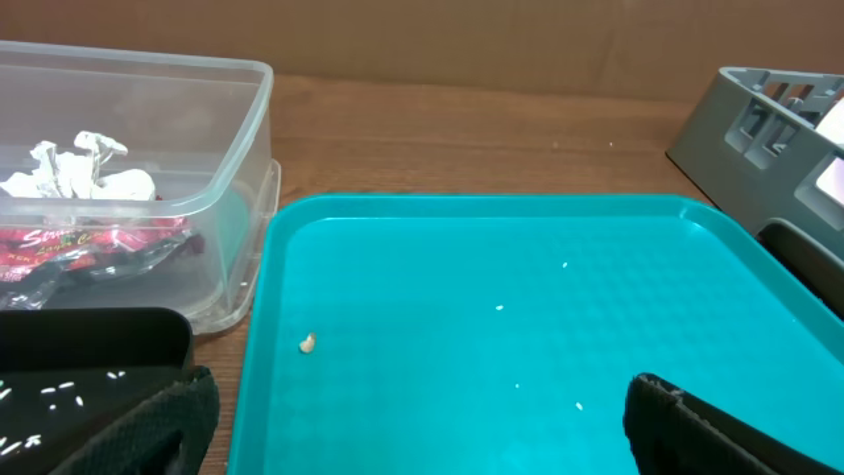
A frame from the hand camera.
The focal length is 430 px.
Should the hand be moved left or right to match up with the teal tray at (491, 305)?
right

gripper pushed 76 millimetres where it points... still short of the teal tray at (491, 305)?
yes

